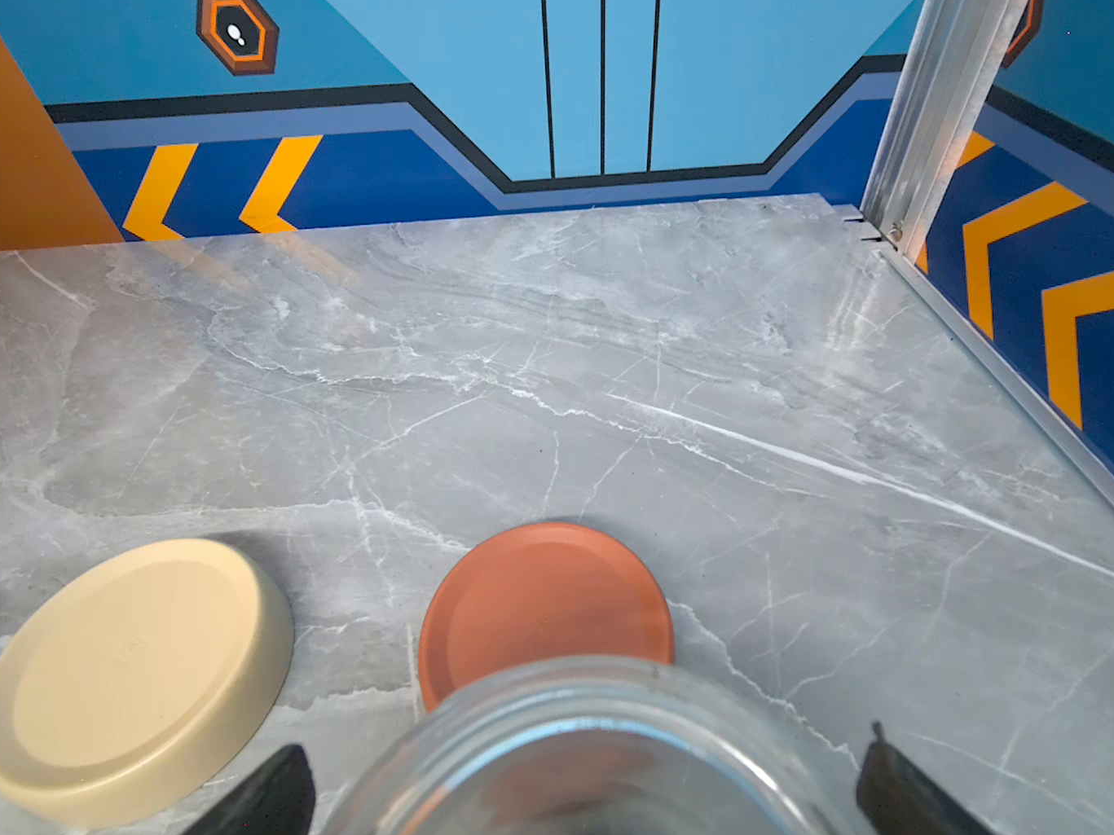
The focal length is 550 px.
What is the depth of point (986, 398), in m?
0.270
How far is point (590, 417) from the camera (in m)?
0.268
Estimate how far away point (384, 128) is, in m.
0.388
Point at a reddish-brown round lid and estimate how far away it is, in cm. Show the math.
Position in the image: (549, 592)
Edges: (422, 629), (655, 582)
Apparent size = √((655 - 422)² + (629 - 582)²) = 238 px
Actual size ≈ 7.8 cm
Depth = focal length × actual size / apparent size = 550 × 7.8 / 238 = 18.0 cm
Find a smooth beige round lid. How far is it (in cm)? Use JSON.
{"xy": [137, 681], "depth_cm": 17.0}
